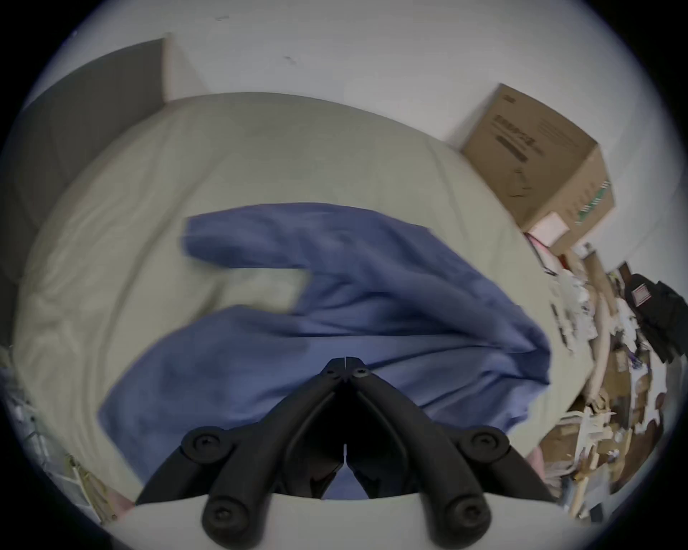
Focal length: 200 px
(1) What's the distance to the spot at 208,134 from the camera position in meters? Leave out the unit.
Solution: 0.313
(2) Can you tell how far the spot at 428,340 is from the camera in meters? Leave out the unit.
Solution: 0.206
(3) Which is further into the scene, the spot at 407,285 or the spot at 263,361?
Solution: spot at 407,285
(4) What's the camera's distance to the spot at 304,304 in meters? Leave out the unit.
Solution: 0.200
